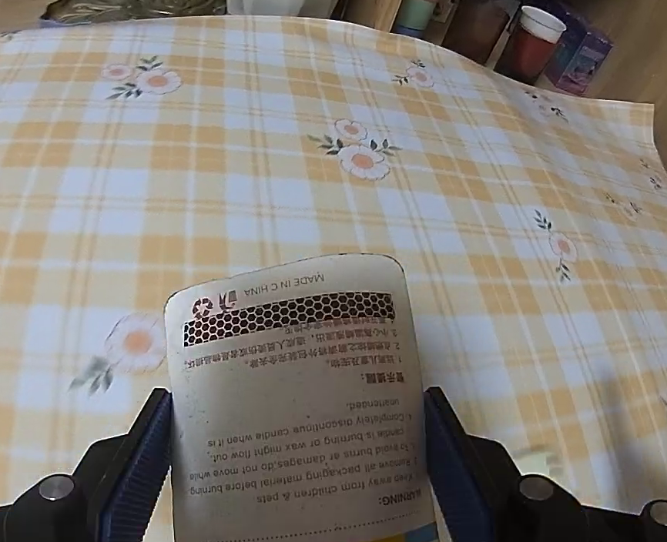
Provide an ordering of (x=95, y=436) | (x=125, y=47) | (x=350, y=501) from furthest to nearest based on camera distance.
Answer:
(x=125, y=47) → (x=95, y=436) → (x=350, y=501)

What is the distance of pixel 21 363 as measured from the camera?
0.188 meters

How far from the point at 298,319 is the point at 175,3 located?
1.758ft

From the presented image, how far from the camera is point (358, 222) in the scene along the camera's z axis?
306 millimetres

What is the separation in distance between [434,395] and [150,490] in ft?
0.232

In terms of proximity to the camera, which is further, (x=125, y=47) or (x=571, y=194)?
(x=571, y=194)

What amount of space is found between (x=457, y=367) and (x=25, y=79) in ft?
1.265

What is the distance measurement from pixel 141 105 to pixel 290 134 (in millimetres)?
116

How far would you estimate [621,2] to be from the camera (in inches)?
22.16

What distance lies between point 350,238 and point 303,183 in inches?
2.03

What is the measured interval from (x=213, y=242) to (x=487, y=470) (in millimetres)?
212

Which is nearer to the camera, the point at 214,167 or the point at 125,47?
the point at 214,167

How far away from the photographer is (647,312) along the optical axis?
35.5 cm

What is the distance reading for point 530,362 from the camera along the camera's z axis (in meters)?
0.280

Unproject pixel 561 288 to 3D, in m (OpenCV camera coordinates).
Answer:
(0.174, 0.013, 0.332)

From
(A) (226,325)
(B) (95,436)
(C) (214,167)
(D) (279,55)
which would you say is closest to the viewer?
(A) (226,325)

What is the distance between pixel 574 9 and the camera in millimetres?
664

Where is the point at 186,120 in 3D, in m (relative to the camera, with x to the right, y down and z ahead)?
(-0.105, -0.109, 0.319)

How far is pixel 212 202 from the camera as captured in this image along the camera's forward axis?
0.281 metres

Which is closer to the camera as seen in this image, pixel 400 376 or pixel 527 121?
pixel 400 376

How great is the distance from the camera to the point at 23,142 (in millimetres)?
265

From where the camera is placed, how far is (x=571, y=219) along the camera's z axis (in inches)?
15.09

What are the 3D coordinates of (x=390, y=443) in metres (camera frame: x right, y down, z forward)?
(0.014, 0.039, 0.104)
